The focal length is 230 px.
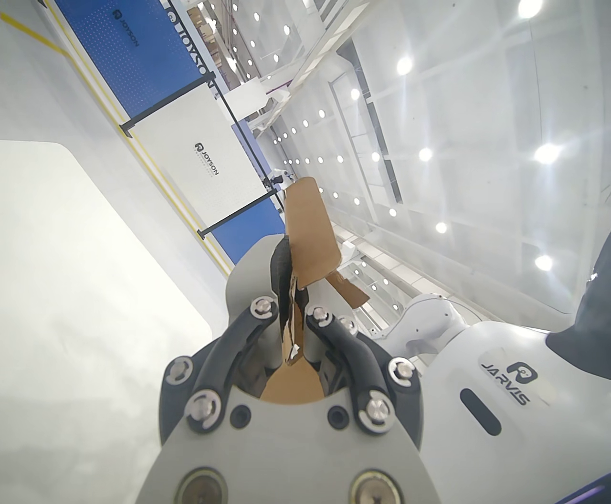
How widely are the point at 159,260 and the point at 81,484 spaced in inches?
74.81

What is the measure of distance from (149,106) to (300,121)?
5.680 meters

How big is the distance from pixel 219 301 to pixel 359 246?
5.569 m

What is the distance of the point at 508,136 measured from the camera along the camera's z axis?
295.1 cm

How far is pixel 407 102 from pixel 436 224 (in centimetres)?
251.3

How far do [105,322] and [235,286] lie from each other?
1.273 ft

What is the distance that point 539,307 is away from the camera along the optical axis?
3681 millimetres

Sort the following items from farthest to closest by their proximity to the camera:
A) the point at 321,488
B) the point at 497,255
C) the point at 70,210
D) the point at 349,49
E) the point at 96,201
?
the point at 349,49 > the point at 497,255 > the point at 96,201 > the point at 70,210 > the point at 321,488

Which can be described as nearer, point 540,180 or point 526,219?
point 540,180

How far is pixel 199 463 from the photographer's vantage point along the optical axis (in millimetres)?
48

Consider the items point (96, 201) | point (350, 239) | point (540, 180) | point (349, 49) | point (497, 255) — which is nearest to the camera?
point (96, 201)

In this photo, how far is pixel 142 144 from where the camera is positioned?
2496 millimetres

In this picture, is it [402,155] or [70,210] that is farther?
[402,155]

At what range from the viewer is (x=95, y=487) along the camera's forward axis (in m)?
0.218

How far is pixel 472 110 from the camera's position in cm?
316.4

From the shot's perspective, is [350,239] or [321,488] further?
[350,239]

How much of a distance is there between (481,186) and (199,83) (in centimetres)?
444.0

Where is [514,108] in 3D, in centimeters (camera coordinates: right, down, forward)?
(290.0, -192.9, 270.5)

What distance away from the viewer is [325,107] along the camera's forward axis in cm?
590.9

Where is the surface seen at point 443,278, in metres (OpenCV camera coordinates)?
(3.584, 0.536, 5.312)

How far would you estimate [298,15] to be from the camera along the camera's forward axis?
4.390 metres

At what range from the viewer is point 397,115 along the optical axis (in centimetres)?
431.1

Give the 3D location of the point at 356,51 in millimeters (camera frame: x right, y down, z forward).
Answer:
(1281, -4074, 4337)
